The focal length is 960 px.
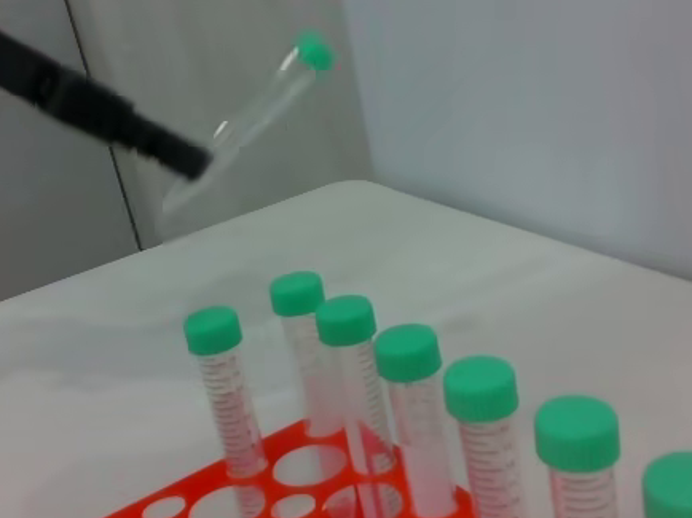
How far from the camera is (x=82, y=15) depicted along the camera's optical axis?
146.0cm

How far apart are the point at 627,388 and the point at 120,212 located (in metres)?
1.248

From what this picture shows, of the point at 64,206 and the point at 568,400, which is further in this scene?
the point at 64,206

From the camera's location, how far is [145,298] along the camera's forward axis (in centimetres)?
70.4

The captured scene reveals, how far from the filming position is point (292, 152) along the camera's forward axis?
43.95 inches

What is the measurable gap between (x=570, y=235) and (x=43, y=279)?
1.119 meters

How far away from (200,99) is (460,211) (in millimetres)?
599

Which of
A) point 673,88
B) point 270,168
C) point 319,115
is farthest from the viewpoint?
point 270,168

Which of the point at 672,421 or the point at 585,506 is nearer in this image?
the point at 585,506

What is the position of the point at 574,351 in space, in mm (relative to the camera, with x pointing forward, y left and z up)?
(540, -125, -50)

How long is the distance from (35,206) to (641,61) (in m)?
1.185

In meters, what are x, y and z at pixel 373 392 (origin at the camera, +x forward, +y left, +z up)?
(0.359, -0.010, -0.049)

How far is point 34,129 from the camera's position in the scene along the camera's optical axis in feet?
4.957

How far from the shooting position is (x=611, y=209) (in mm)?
633

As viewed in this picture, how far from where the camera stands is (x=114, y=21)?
4.536ft

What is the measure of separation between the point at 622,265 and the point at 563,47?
0.144 meters

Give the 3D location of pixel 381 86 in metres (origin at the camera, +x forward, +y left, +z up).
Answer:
(0.815, -0.030, 0.146)

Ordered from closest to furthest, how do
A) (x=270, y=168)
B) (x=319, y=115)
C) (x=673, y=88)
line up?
1. (x=673, y=88)
2. (x=319, y=115)
3. (x=270, y=168)

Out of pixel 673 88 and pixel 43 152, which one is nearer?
pixel 673 88

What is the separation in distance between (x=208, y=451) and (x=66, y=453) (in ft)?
0.274

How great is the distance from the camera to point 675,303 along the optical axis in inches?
22.49

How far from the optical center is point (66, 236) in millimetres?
1583

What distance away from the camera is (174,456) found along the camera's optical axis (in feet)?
1.656
